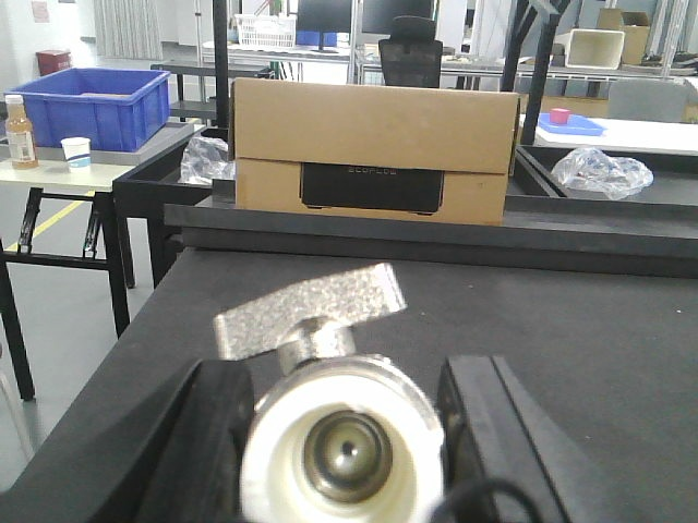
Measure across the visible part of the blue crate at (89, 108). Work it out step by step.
Actual size ≈ 41.6 cm
Endpoints: (26, 106), (169, 112)
Apparent size = √((169 - 26)² + (112 - 106)²) = 143 px
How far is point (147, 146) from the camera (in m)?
1.515
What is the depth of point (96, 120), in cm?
141.6
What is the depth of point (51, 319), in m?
1.974
